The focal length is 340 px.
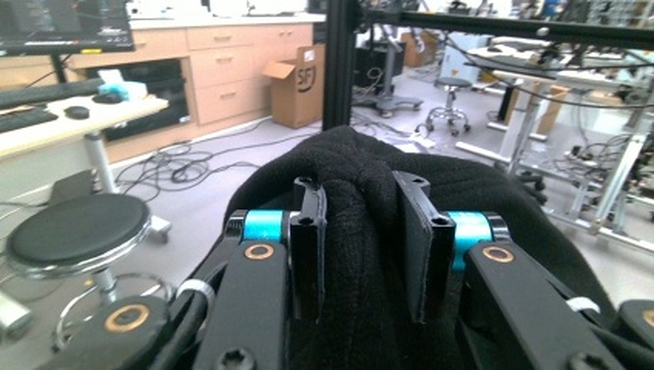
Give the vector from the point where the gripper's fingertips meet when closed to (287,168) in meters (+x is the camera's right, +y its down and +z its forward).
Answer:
(-0.023, -0.013, 0.003)

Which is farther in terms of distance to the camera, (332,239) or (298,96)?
(298,96)

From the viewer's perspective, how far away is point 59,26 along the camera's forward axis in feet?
4.09

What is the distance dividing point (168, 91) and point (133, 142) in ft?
1.41

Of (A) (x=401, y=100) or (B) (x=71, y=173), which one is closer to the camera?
(B) (x=71, y=173)

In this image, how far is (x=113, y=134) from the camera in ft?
7.04

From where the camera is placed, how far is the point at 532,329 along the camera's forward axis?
51mm

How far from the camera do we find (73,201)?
951mm

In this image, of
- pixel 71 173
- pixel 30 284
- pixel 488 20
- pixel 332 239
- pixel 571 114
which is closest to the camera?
pixel 332 239

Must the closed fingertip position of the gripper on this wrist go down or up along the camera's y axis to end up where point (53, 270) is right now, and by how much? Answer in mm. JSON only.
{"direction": "down", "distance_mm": 188}

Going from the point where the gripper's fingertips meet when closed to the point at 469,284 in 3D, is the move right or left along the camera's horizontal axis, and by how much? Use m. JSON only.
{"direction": "right", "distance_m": 0.020}

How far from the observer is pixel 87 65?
1.84m

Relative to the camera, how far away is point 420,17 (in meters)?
0.96

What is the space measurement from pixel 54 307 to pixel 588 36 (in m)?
1.82

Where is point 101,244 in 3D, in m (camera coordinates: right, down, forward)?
(-0.548, 0.144, 0.805)

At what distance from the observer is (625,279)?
1.47 metres

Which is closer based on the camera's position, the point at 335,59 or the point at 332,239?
the point at 332,239

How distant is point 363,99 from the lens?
3.54m

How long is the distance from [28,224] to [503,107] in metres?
3.70

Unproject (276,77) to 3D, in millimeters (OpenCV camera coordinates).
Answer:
(-406, -864, 2701)

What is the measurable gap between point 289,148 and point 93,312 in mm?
1618

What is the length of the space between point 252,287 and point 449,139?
9.910 ft

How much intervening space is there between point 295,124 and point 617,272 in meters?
2.29

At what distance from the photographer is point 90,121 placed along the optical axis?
110.1 centimetres

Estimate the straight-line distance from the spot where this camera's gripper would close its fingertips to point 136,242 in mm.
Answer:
921

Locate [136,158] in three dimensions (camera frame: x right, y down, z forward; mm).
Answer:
(-1298, -183, 2268)

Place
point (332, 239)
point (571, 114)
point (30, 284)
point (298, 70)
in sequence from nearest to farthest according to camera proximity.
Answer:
point (332, 239), point (30, 284), point (298, 70), point (571, 114)
